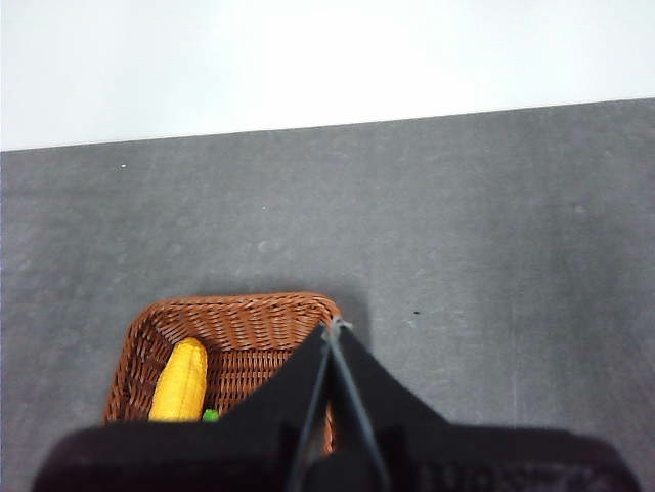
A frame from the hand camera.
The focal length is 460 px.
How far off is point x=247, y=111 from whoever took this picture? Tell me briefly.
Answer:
In camera coordinates, point x=247, y=111 has a depth of 607 mm.
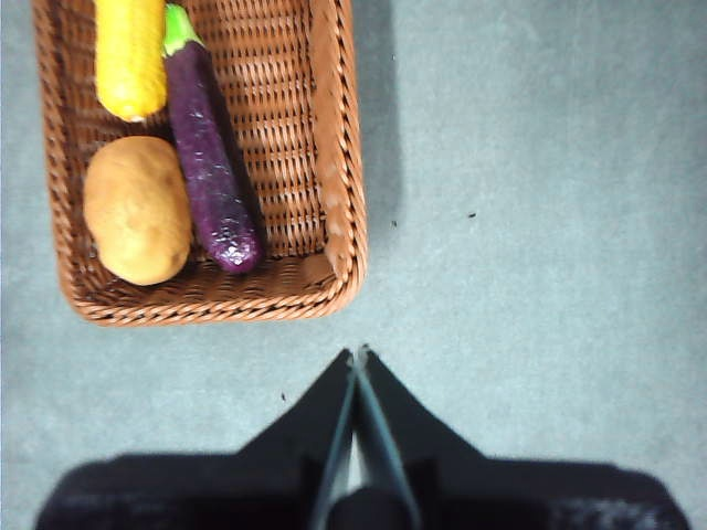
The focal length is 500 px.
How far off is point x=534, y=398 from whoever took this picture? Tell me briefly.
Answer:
In camera coordinates, point x=534, y=398 has a depth of 343 mm.
